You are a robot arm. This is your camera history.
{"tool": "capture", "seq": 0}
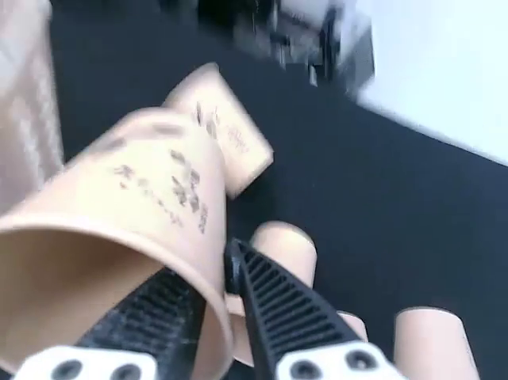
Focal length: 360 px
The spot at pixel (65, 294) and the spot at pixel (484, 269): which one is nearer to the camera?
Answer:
spot at pixel (65, 294)
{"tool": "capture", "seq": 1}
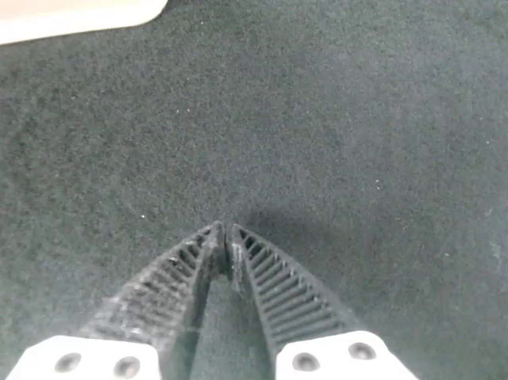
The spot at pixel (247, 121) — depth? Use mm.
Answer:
145
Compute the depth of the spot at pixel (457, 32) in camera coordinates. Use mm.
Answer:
162
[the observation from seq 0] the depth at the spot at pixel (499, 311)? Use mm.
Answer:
350
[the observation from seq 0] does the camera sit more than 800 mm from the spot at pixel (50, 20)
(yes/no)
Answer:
no
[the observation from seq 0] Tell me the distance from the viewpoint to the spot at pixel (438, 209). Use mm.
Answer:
382
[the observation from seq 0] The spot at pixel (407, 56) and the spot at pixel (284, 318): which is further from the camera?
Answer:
spot at pixel (407, 56)
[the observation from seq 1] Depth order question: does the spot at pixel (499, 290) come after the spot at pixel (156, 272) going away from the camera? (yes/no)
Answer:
yes
